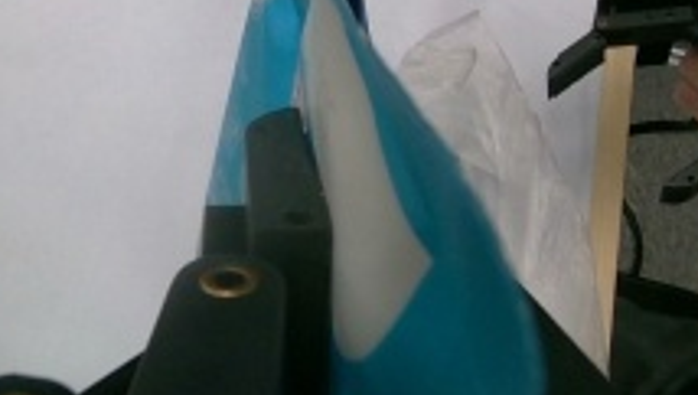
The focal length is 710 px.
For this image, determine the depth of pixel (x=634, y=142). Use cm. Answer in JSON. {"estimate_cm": 139.6}
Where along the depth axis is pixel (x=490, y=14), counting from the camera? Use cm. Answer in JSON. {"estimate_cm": 56.4}
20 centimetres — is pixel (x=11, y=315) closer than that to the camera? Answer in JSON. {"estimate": false}
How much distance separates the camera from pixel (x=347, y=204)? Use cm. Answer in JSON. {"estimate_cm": 8.6}
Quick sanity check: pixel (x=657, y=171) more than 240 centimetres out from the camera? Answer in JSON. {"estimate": false}
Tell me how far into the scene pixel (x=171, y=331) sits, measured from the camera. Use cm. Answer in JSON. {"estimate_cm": 6.5}
